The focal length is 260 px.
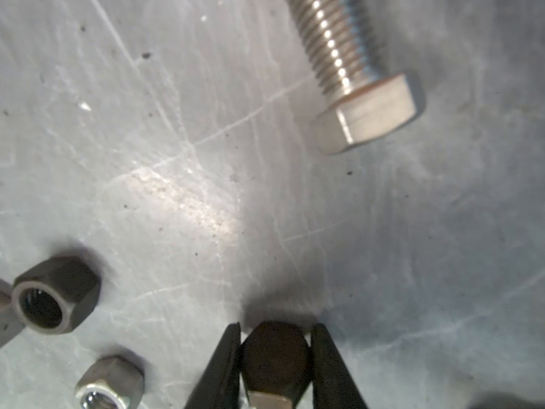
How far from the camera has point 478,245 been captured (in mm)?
82

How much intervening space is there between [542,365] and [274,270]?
102mm

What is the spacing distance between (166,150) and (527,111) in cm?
10.6

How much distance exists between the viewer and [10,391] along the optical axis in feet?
0.45

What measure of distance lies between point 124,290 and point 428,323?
0.381ft

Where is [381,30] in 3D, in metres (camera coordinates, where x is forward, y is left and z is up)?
(0.065, -0.029, 0.043)

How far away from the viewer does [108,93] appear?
79mm

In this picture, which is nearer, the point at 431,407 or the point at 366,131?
the point at 366,131

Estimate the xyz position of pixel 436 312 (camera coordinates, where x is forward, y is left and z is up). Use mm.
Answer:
(92, -58, -36)

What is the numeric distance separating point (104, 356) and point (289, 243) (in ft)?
0.33

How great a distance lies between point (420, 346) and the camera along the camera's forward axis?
0.10m

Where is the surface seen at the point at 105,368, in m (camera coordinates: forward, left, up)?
(0.113, 0.071, -0.065)

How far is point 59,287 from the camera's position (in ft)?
0.30

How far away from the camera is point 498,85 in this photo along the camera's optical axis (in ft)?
0.22

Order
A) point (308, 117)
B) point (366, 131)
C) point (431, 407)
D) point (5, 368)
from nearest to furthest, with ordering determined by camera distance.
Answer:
point (366, 131)
point (308, 117)
point (431, 407)
point (5, 368)

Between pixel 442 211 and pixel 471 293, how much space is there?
31mm

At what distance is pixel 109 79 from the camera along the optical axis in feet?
0.26

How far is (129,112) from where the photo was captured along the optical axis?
81 mm

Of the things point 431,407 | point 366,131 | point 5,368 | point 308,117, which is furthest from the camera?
point 5,368

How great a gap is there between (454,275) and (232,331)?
7.7 centimetres

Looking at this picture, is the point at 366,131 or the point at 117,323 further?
the point at 117,323

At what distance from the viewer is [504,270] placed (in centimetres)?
8.3
